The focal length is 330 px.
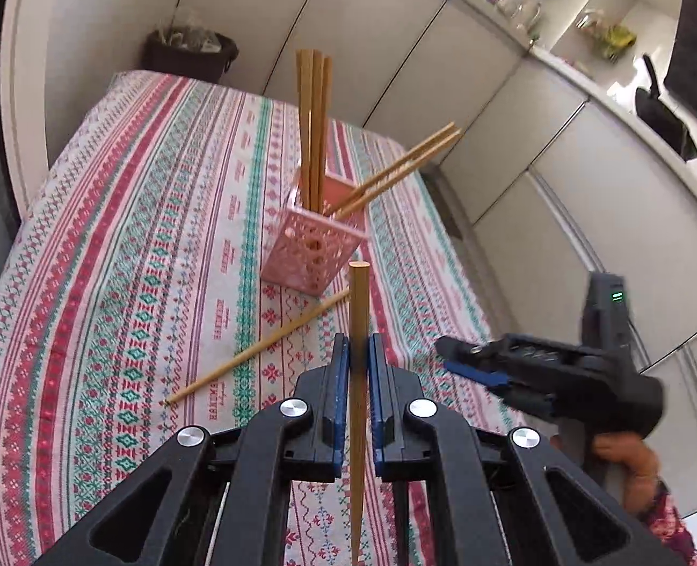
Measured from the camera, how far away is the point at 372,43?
0.869m

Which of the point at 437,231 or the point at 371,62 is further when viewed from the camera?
the point at 371,62

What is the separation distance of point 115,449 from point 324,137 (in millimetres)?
307

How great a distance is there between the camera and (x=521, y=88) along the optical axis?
3.065 ft

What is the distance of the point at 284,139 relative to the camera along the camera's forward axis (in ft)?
1.549

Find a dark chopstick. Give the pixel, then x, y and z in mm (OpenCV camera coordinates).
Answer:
(404, 529), at (45, 213, 224)

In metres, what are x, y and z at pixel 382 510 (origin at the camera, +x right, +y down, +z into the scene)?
(0.027, 0.194, 0.233)

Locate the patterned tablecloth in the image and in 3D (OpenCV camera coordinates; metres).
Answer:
(120, 260), at (-0.209, -0.017, 0.250)

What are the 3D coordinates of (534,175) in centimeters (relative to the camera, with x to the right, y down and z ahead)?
(58.7, -33.2, 88.8)

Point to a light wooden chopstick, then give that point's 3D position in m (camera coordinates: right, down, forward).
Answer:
[358, 309], at (0.003, 0.009, 0.111)

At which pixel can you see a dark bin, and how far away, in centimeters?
(188, 51), 59.4 centimeters

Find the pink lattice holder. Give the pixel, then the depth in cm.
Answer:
[309, 251], 29.0 cm

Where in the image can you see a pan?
[662,116]

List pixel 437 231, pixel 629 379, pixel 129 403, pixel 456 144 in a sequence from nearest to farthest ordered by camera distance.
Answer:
pixel 629 379, pixel 129 403, pixel 437 231, pixel 456 144

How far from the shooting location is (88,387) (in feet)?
0.595

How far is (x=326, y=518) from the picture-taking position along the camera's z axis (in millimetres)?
211

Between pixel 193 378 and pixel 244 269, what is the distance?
12.4cm

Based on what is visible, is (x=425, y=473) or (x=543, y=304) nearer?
(x=425, y=473)

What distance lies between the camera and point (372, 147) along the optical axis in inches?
23.45

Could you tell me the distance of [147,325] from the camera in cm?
23.6

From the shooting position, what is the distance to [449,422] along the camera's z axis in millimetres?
74

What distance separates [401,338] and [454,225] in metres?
0.944

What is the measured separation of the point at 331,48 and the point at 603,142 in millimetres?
880
